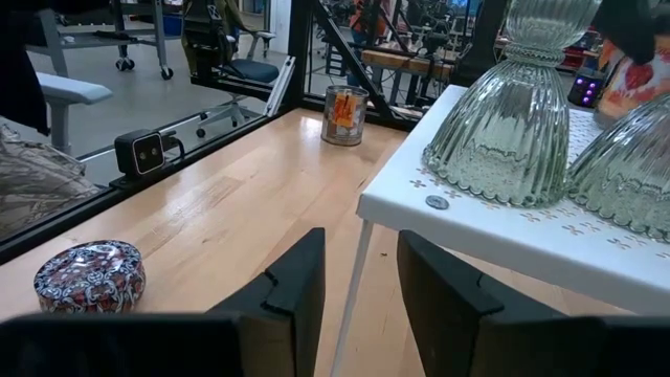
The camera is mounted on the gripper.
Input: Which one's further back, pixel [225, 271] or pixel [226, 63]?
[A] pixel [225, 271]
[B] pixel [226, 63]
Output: B
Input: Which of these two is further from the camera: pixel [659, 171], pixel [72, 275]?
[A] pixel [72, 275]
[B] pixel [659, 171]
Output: A
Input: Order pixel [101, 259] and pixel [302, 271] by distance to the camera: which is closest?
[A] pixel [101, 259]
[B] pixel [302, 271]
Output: B
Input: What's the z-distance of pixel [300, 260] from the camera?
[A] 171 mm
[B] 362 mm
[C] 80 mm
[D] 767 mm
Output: C
